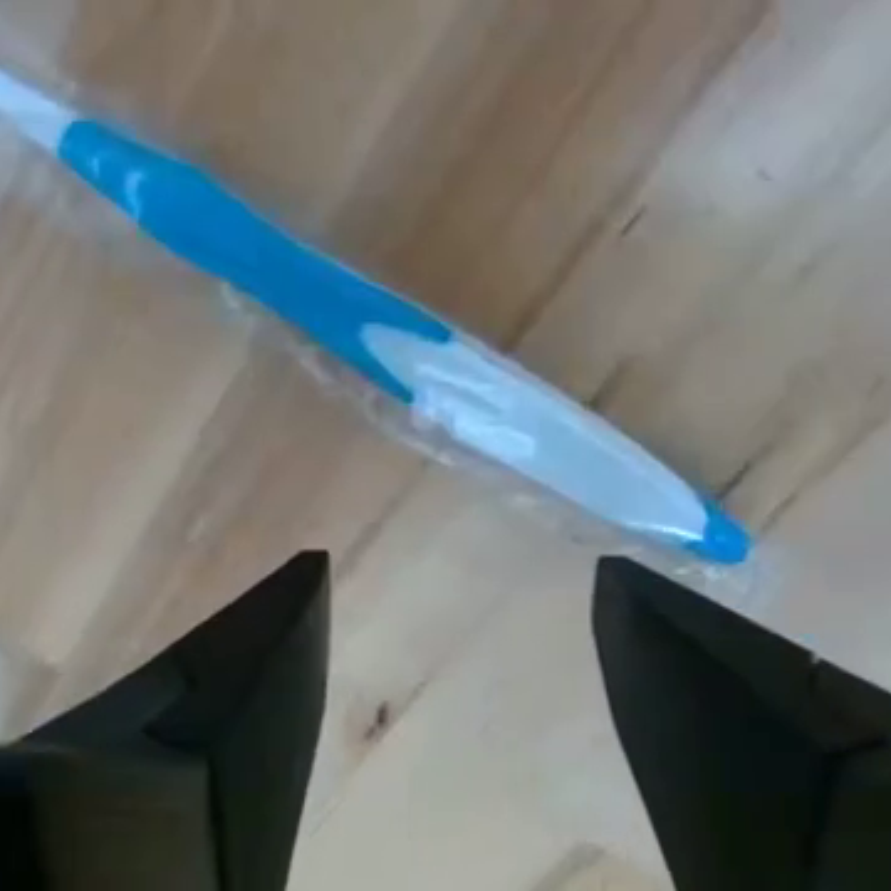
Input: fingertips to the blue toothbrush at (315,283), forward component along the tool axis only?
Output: 2.2 centimetres
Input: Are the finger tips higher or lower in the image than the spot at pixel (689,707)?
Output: higher
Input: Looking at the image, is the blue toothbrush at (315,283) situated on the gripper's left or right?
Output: left
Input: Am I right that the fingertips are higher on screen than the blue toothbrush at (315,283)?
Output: no
